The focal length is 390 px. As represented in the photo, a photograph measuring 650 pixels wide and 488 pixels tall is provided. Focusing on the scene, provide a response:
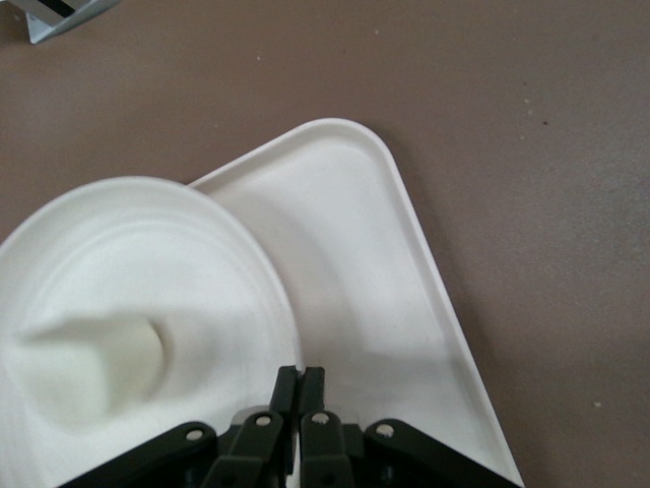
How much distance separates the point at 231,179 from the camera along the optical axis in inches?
7.86

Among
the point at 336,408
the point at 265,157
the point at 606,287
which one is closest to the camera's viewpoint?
the point at 606,287

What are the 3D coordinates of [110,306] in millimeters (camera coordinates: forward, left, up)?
(196, 109, -31)

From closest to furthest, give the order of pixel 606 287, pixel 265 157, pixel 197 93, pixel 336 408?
pixel 606 287 < pixel 336 408 < pixel 265 157 < pixel 197 93

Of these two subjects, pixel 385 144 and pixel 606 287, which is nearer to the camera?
pixel 606 287

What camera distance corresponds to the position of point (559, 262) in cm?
15.2

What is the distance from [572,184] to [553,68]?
4.9 cm

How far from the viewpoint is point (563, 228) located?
15.2cm

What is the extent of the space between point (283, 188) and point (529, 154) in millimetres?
109

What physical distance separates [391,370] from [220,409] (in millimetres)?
82

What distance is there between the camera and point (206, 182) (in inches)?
7.83

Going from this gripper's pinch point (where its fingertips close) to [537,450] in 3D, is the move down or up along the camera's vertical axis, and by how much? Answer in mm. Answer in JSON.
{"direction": "down", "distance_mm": 18}

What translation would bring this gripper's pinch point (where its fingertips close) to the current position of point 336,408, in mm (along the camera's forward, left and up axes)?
(8, -15, -11)

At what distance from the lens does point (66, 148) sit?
0.249 metres

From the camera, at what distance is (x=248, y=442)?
4.16 inches

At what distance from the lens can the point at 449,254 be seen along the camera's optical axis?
165mm

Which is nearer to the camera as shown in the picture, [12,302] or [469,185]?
[469,185]

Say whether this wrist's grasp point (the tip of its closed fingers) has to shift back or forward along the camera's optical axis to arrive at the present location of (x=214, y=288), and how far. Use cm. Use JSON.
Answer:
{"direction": "forward", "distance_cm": 2.5}

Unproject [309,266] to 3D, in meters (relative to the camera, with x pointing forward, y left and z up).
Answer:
(0.183, 0.009, -0.010)

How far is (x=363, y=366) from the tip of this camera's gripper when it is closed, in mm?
28

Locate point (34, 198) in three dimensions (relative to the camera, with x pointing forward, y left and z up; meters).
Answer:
(0.256, 0.193, 0.031)

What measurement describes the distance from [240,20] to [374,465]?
8.72 inches

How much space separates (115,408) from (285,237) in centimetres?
10.6

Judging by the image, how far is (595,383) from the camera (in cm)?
14.4

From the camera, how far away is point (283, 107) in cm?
20.0

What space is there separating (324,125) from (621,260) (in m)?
0.132
